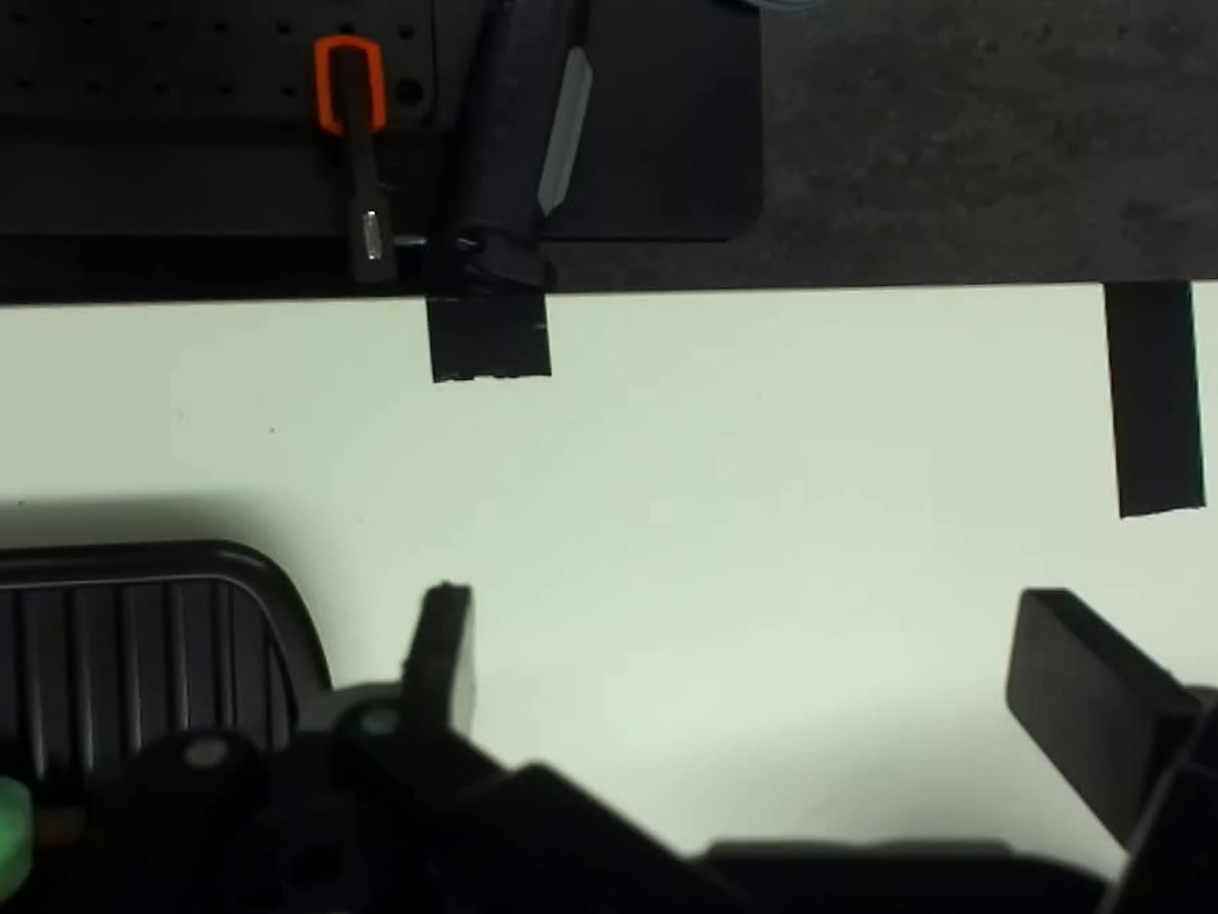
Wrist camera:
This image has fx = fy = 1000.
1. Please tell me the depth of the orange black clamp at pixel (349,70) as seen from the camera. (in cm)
41.8
